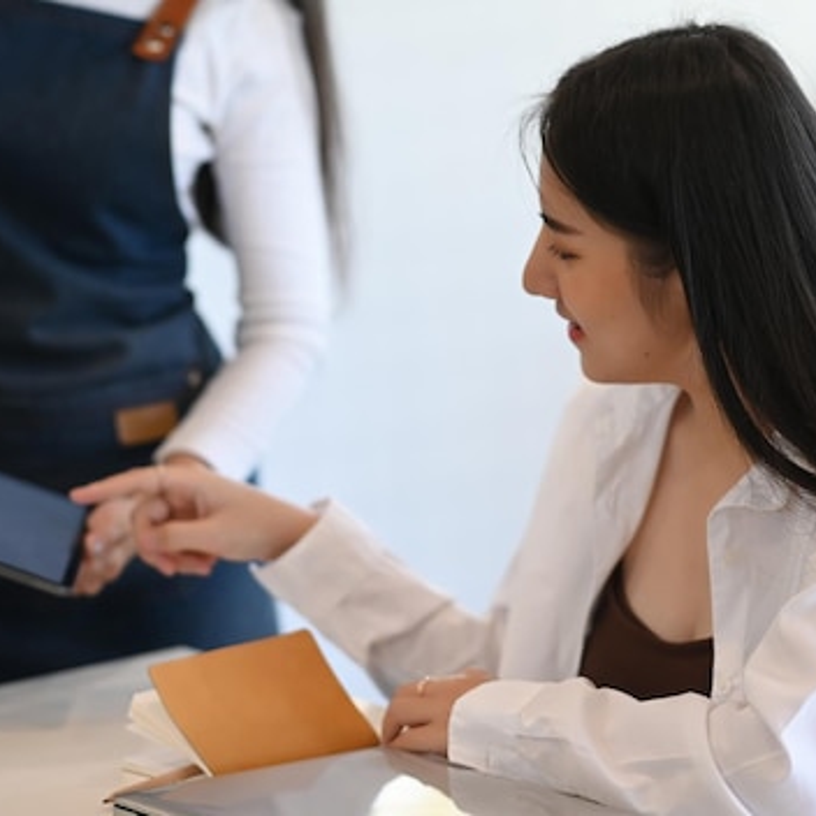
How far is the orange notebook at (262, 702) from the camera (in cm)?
251.6
